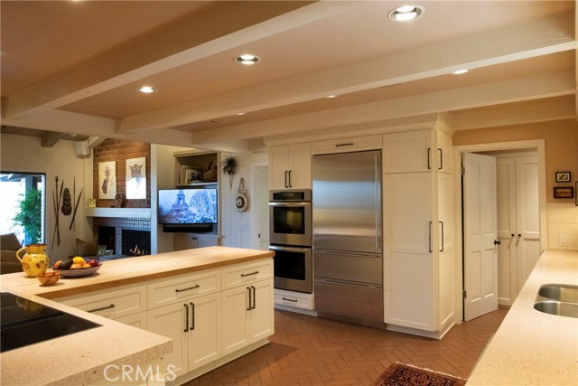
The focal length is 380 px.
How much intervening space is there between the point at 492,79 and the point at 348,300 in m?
2.68

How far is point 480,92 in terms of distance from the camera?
3.09m

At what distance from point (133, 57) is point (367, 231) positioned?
2.91 meters

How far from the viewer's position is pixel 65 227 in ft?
27.1

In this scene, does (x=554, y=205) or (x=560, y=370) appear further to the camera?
(x=554, y=205)

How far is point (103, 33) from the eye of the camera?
6.85 ft

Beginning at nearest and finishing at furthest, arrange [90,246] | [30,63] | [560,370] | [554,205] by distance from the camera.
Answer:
[560,370]
[30,63]
[554,205]
[90,246]

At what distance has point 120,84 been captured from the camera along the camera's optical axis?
2.46m

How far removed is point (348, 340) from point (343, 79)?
2605 millimetres

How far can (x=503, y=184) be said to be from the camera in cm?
498

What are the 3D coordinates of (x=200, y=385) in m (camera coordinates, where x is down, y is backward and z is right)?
(1.46, -2.87, -0.67)

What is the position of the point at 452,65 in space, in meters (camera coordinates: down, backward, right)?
(-0.74, -2.21, 0.95)

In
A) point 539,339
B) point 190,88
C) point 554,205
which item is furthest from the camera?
point 554,205

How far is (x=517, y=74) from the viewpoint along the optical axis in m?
2.84

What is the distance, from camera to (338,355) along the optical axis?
3465mm

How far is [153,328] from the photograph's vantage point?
8.59 feet

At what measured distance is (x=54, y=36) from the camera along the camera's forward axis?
2.12 m

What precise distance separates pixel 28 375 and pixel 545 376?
1532mm

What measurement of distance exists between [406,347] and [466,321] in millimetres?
1194

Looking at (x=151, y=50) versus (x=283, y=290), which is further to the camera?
(x=283, y=290)

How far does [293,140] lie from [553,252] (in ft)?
9.62

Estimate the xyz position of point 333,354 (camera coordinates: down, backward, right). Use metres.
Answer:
(1.49, -3.49, 0.41)

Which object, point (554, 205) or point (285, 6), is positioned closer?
point (285, 6)
